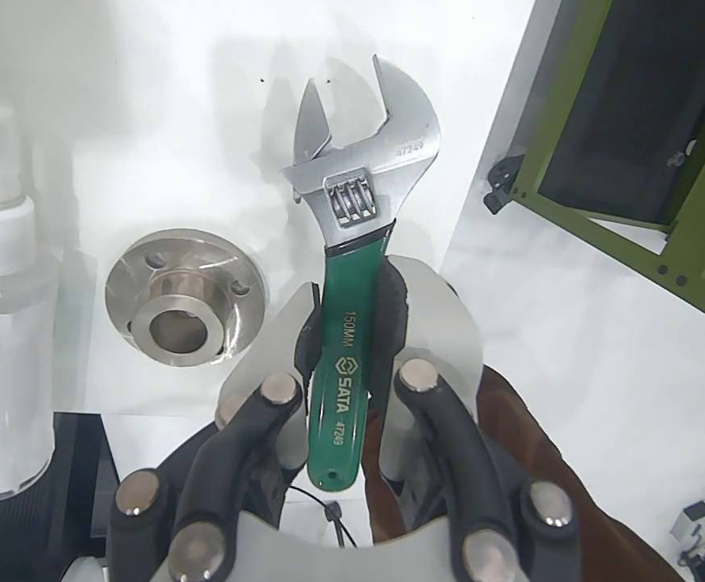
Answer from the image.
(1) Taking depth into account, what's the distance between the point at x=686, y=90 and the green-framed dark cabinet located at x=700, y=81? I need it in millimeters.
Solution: It comes to 34mm.
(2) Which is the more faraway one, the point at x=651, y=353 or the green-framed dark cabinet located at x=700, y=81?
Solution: The point at x=651, y=353 is more distant.
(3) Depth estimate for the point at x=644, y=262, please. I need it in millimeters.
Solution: It's about 453mm away.
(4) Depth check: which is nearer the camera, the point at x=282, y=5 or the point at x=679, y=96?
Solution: That would be the point at x=282, y=5.
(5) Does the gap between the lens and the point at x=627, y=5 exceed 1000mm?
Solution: no
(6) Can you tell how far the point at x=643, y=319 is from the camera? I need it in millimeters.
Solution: Roughly 1102mm from the viewpoint.
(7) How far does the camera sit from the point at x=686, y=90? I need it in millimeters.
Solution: Roughly 637mm from the viewpoint.
